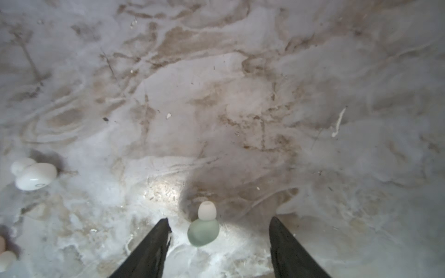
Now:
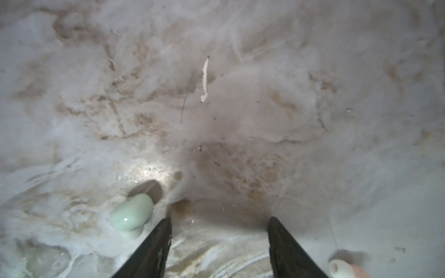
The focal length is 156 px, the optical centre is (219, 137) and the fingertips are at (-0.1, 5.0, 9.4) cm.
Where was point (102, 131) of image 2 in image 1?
[247, 142]
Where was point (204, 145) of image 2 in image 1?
[323, 171]
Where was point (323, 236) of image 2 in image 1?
[407, 275]
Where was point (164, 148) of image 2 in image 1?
[291, 166]
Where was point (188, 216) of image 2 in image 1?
[291, 230]
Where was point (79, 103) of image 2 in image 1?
[238, 117]
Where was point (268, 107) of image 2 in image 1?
[383, 152]
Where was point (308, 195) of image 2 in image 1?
[401, 234]
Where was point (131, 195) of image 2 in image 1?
[249, 199]
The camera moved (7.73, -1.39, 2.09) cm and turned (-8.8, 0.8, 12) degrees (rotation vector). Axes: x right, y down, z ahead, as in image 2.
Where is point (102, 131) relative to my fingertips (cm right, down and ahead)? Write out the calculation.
Match in image 1: (247, 142)
Lens distortion: small
With the camera's turn undone = (247, 142) rotated by (8.8, -0.8, -12) degrees = (243, 112)
Parallax in x = 243 - 102 = 141 px
Pixels from centre = 243 - 219 = 24 px
Depth = (focal length * move right - pixels from centre * move ahead) / parallax = (156 * 7.73 - 24 * 2.09) / 141 = (1205.88 - 50.16) / 141 = 1155.72 / 141 = 8.2 cm
Right of the camera = (x - centre x) * depth / focal length = (102 - 219) * 8.2 / 156 = -6.1 cm
Down from the camera = (y - centre y) * depth / focal length = (131 - 137) * 8.2 / 156 = -0.3 cm
Offset = (right, down, depth) - fingertips = (-6.1, -0.3, 8.2) - (-0.1, 5.0, 9.4) = (-6.0, -5.3, -1.2) cm
Between the fingers? no
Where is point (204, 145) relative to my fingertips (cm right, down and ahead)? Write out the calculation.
Match in image 1: (323, 171)
Lens distortion: small
With the camera's turn undone = (323, 171) rotated by (8.8, -0.8, -12) degrees = (321, 125)
Parallax in x = 321 - 204 = 117 px
Pixels from centre = 321 - 219 = 102 px
Depth = (focal length * move right - pixels from centre * move ahead) / parallax = (156 * 7.73 - 102 * 2.09) / 117 = (1205.88 - 213.18) / 117 = 992.7 / 117 = 8.5 cm
Right of the camera = (x - centre x) * depth / focal length = (204 - 219) * 8.5 / 156 = -0.8 cm
Down from the camera = (y - centre y) * depth / focal length = (145 - 137) * 8.5 / 156 = 0.4 cm
Offset = (right, down, depth) - fingertips = (-0.8, 0.4, 8.5) - (-0.1, 5.0, 9.4) = (-0.7, -4.6, -0.9) cm
Between the fingers? no
